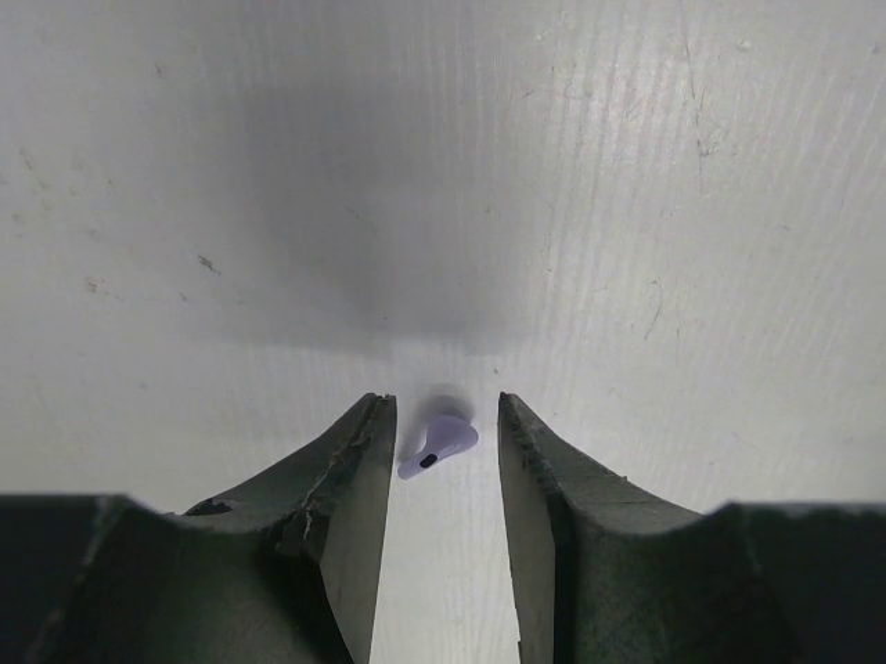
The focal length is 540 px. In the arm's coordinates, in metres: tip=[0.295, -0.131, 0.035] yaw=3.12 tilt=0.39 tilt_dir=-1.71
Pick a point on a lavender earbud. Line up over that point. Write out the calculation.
Lavender earbud: pixel (436, 443)
Where the gripper would land: (441, 366)
Offset right in the image ≈ -0.002 m
Offset up in the image ≈ -0.021 m
Image right, in the arm's axes = (cos(yaw), sin(yaw)) = (cos(3.12), sin(3.12)) = (-1.000, 0.022)
Image up, in the arm's axes = (-sin(yaw), cos(yaw)) = (-0.022, -1.000)
Move = offset right · image right + offset up · image up = -0.002 · (-1.000, 0.022) + (-0.021) · (-0.022, -1.000) = (0.002, 0.021) m
Goal = tip + move = (0.295, -0.131) + (0.002, 0.021) = (0.297, -0.110) m
Length of the move = √(0.002² + 0.021²) = 0.021 m
Already lined up (within 0.02 m)? 0.021 ≥ 0.02, so no
